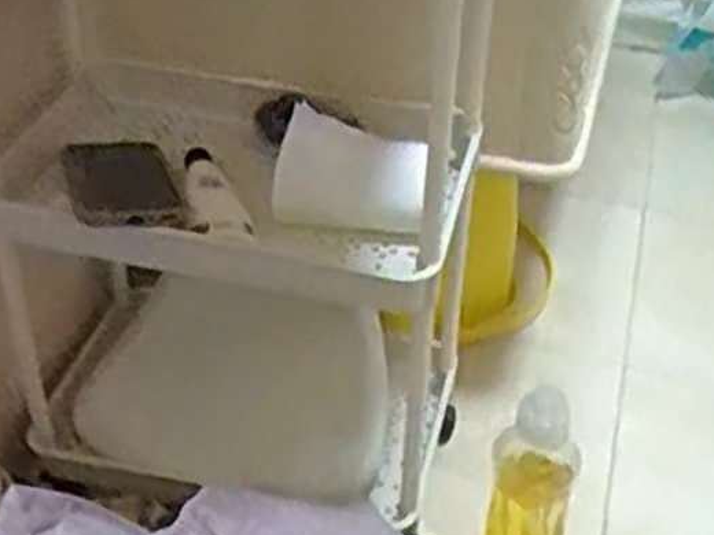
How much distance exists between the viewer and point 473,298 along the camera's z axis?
4.008 ft

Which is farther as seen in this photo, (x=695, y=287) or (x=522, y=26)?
(x=695, y=287)

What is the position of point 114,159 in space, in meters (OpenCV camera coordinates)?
(-0.203, -0.090, 0.909)

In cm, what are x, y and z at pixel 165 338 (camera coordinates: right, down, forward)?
(-18.0, 6.6, 103.3)

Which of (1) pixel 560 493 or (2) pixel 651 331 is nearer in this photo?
(1) pixel 560 493

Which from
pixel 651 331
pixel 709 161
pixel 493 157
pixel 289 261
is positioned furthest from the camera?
pixel 709 161

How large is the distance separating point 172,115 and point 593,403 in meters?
0.516

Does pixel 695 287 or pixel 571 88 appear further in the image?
pixel 695 287

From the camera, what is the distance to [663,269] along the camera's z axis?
1.297m

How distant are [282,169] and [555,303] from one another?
52.2cm

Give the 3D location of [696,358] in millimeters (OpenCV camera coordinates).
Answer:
(367, 98, 1185)

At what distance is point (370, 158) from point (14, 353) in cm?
36.1

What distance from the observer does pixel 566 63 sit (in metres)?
0.901

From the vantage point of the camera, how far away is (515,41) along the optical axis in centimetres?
88.0

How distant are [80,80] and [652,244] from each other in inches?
28.51

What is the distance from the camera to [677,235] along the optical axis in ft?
4.448

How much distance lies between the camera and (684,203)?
4.638 ft

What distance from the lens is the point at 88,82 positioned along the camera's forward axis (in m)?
0.980

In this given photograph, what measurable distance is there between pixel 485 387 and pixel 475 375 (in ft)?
0.070

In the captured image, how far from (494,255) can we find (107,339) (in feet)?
1.396

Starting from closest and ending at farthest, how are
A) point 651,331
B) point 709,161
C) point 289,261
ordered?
point 289,261 < point 651,331 < point 709,161

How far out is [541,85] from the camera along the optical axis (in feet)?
2.983

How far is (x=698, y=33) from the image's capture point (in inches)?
61.92
